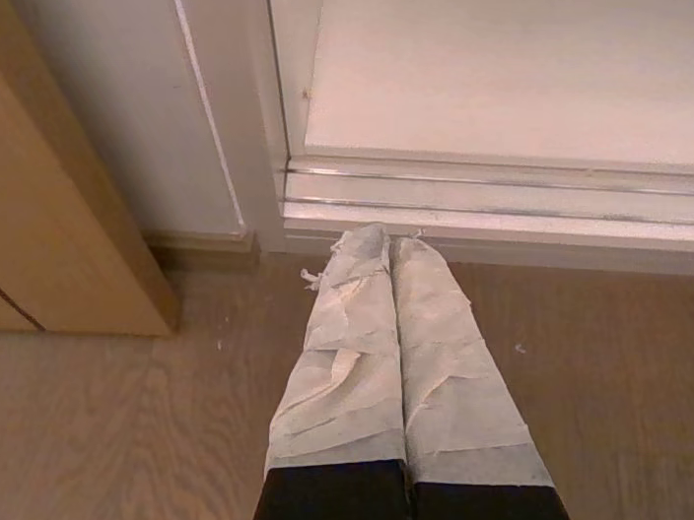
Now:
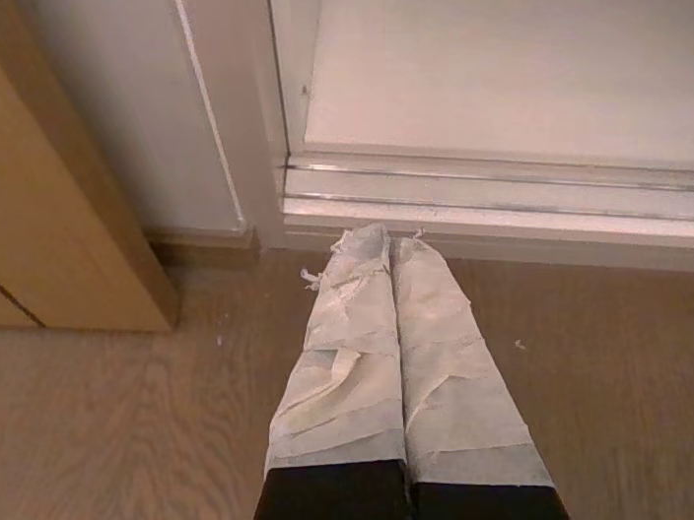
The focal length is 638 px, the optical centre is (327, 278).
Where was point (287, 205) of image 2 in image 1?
[287, 209]
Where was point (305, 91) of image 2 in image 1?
[305, 94]
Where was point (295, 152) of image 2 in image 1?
[295, 155]
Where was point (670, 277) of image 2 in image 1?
[670, 280]
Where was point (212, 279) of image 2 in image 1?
[212, 282]
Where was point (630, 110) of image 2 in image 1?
[630, 114]
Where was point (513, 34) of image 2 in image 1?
[513, 38]
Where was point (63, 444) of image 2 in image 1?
[63, 448]
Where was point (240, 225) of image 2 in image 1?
[239, 228]
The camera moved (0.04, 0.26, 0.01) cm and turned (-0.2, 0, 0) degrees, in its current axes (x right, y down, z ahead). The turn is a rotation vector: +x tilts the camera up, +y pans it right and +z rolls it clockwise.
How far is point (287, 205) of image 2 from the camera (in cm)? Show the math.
In image 1: (287, 209)
Lens distortion: small
Corrected for the turn = (287, 209) rotated by (0.2, 0, 0) degrees = (287, 207)
Shift in y = 207 - 205 = 2 px, too small to triangulate
Estimated depth ~ 76.7 cm
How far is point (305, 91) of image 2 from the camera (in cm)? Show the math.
In image 1: (305, 94)
Lens distortion: small
Corrected for the turn = (305, 94) rotated by (0.2, 0, 0) degrees = (305, 92)
Shift in y = 92 - 91 = 1 px, too small to triangulate
Estimated depth ~ 76.9 cm
